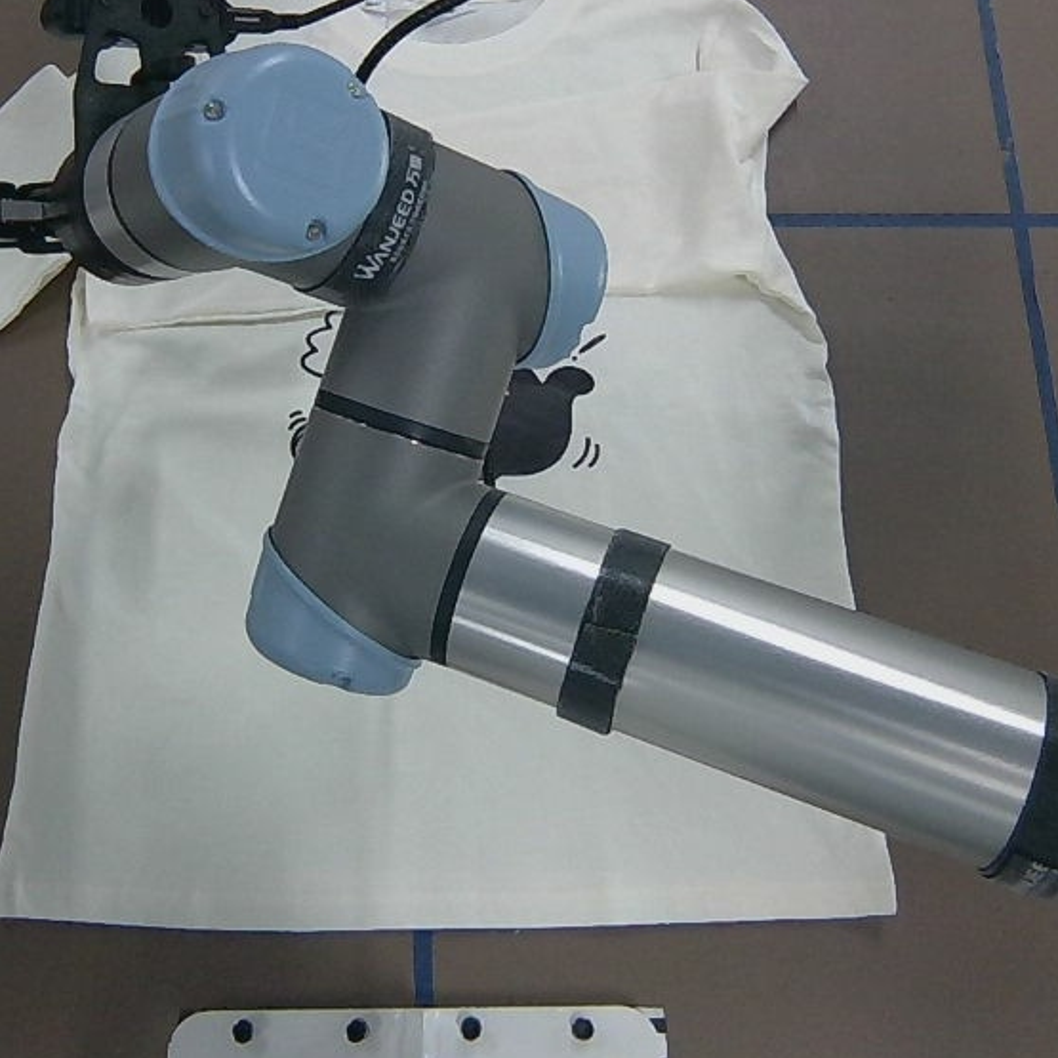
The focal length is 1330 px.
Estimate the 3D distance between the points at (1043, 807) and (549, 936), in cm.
35.7
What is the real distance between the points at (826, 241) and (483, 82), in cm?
26.0
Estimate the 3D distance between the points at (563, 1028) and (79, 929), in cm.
27.1
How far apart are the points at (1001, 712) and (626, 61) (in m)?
0.584
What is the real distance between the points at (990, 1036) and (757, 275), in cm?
45.9
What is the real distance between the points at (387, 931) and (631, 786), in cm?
15.9
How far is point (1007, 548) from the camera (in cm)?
82.3
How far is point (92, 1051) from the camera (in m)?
0.718
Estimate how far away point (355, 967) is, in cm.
73.6
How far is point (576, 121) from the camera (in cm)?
92.6
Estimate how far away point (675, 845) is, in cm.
75.8
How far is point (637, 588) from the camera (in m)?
0.502
